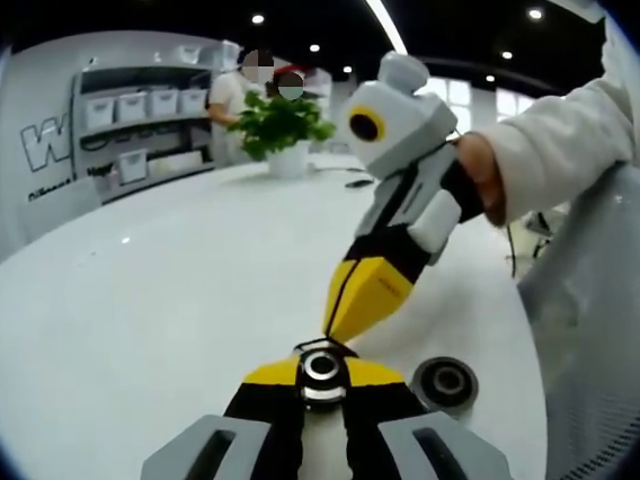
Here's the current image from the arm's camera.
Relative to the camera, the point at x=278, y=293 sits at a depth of 0.211 m.
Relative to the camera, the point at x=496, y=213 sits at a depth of 0.171 m.
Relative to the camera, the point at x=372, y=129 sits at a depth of 0.150 m.
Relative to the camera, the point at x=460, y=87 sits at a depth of 3.556 m.
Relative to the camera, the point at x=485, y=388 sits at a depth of 0.106 m.
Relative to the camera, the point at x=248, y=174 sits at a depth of 0.927 m.
